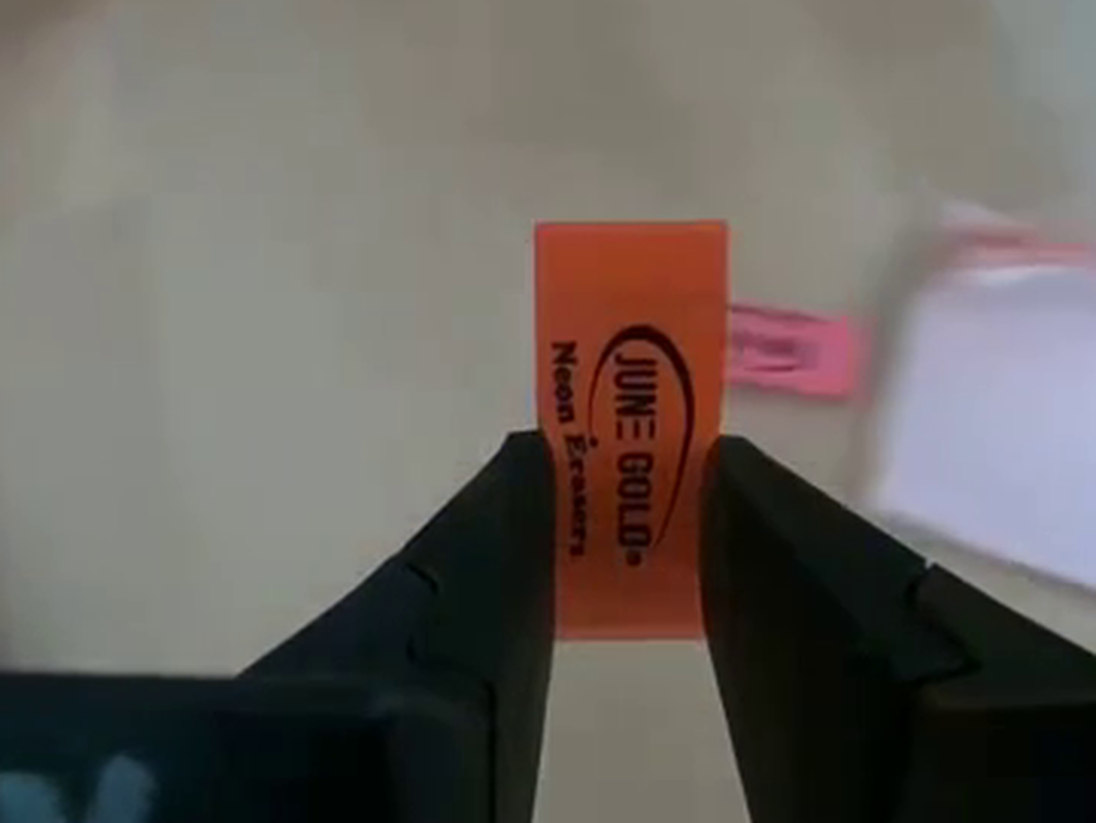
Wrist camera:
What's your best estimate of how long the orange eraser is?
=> 4.6 centimeters.
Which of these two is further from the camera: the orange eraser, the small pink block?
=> The small pink block.
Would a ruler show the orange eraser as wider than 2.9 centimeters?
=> No.
